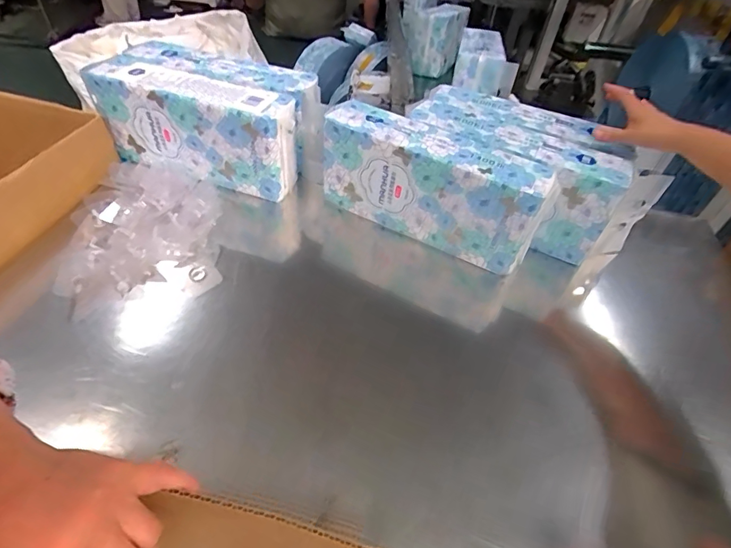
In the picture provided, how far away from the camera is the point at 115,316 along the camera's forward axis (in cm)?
58.5

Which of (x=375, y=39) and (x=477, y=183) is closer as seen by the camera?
(x=477, y=183)

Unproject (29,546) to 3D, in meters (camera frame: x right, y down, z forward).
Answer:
(-0.187, 0.152, 0.237)

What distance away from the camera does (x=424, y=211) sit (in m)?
0.669

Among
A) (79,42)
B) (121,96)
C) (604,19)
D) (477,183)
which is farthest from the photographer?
(604,19)

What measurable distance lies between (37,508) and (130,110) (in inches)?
24.68

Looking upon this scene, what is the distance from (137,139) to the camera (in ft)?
2.397

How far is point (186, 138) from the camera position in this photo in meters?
0.697

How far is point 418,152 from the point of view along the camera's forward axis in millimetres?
613

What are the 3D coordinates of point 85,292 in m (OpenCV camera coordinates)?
(-0.379, 0.026, 0.577)

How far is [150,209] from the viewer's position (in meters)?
0.655

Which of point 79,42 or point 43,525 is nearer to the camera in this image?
point 43,525

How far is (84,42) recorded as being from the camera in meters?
1.893

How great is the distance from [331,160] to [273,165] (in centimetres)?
9.4

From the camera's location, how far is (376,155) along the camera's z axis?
0.643 m

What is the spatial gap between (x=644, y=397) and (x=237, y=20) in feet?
7.580

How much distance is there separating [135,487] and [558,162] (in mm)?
633

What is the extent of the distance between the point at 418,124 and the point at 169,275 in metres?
0.442

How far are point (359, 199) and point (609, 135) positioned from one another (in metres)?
0.393

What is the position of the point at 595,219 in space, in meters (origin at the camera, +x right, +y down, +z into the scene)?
(0.340, -0.081, 0.630)

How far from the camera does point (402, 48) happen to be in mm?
1301

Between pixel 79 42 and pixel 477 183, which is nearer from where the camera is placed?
pixel 477 183

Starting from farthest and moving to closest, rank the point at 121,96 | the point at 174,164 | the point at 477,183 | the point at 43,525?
the point at 174,164, the point at 121,96, the point at 477,183, the point at 43,525
